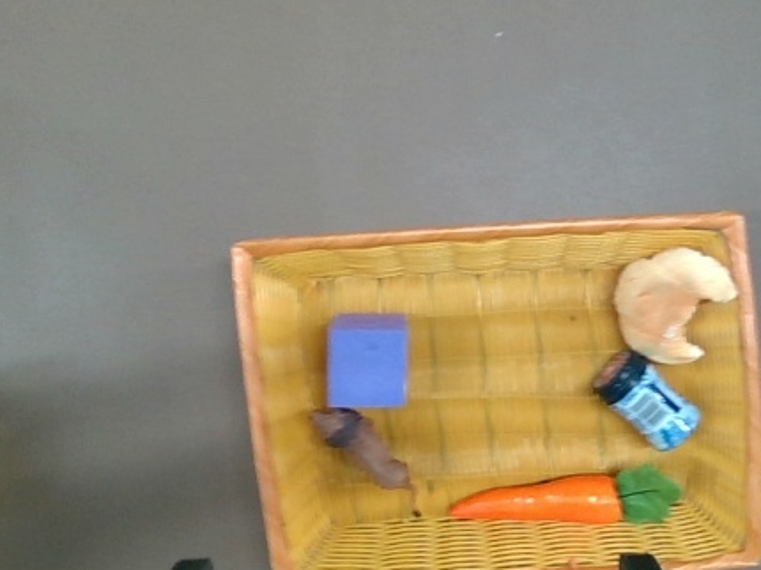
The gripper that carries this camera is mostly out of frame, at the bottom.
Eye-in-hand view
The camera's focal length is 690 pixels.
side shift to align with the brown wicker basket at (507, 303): right 5.0 centimeters
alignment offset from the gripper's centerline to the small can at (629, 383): right 14.6 centimeters / down 3.9 centimeters
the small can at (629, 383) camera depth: 55.1 centimeters
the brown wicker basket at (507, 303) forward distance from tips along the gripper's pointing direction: 42.6 centimeters
